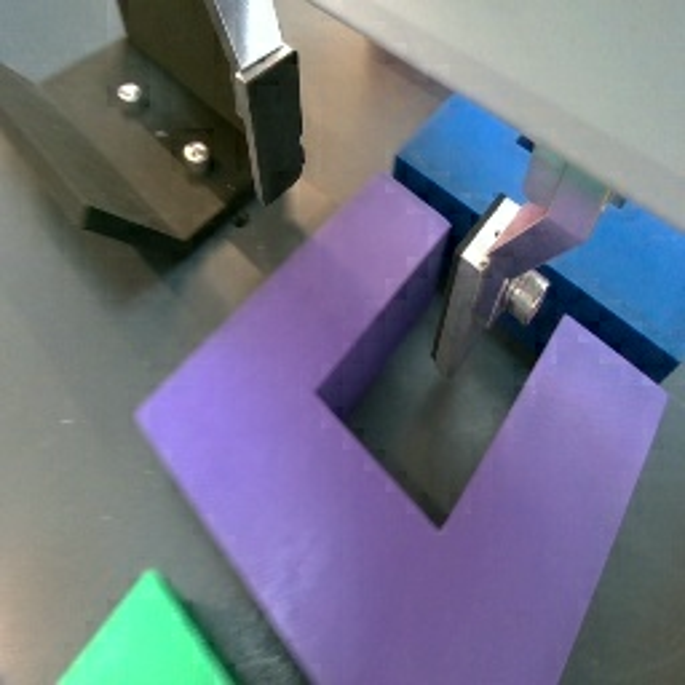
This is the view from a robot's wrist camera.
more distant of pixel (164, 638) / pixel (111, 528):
pixel (111, 528)
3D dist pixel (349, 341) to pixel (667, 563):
10.4 centimeters
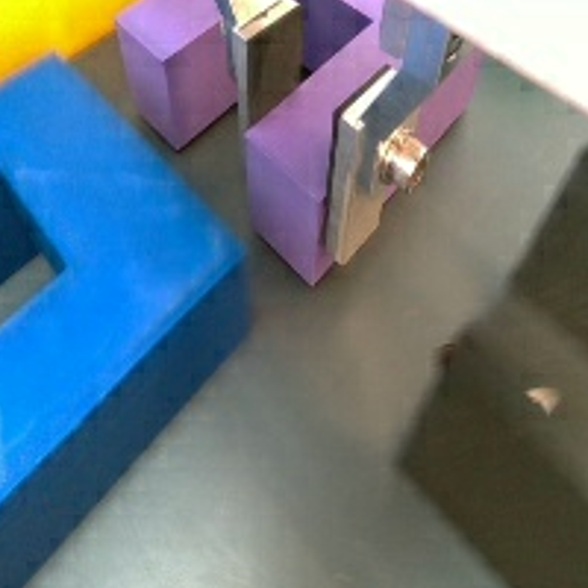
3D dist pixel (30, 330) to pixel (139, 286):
2.7 centimeters
